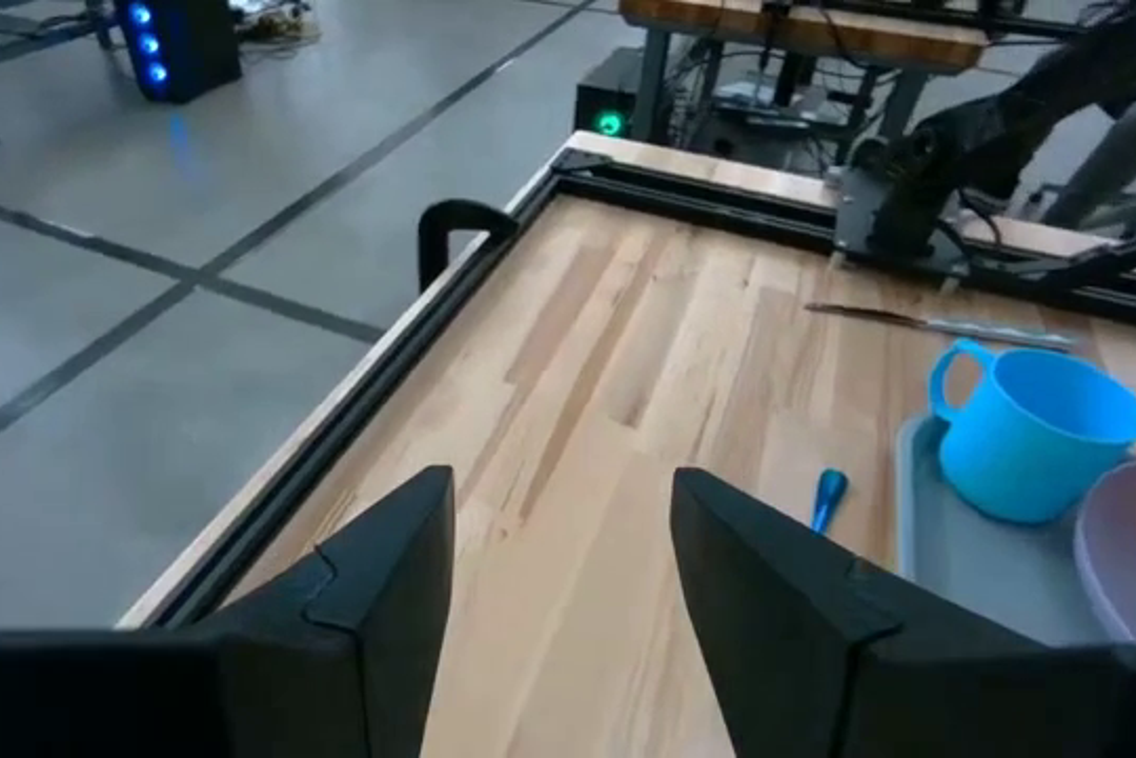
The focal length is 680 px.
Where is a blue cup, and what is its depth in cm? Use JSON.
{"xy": [1038, 386], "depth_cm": 45.2}
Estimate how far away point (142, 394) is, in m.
1.71
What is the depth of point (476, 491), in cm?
46.4
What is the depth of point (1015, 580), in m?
0.42
